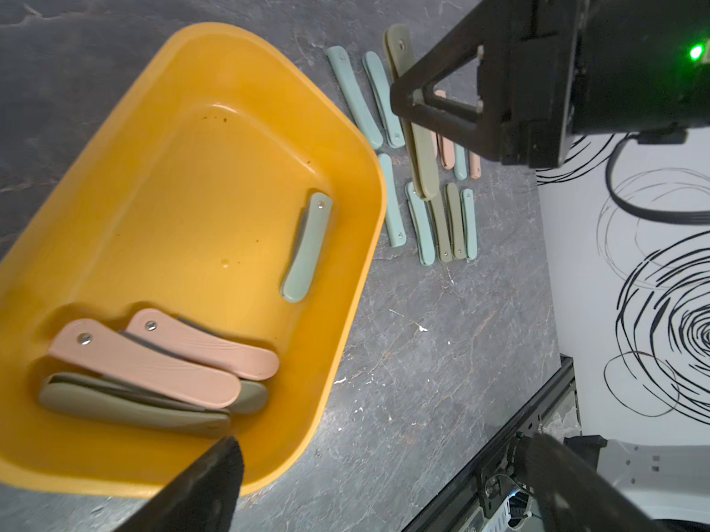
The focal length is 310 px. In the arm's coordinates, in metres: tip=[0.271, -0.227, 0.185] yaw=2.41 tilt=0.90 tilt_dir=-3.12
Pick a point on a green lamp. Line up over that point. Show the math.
Green lamp: pixel (696, 52)
Going straight down, the gripper lands at: (229, 372)
Error right in the image ≈ 0.082 m
Error up in the image ≈ 0.124 m
Image right, in the arm's axes = (cos(yaw), sin(yaw)) = (cos(2.41), sin(2.41)) = (-0.744, 0.668)
Image up, in the arm's axes = (-sin(yaw), cos(yaw)) = (-0.668, -0.744)
Move = error right × image right + error up × image up = 0.082 × (-0.744, 0.668) + 0.124 × (-0.668, -0.744) = (-0.144, -0.037) m
Target = tip + move = (0.271, -0.227) + (-0.144, -0.037) = (0.127, -0.264) m
Length of the move = √((-0.144)² + (-0.037)²) = 0.149 m
Lined up before moving (within 0.02 m)? 0.149 ≥ 0.02, so no
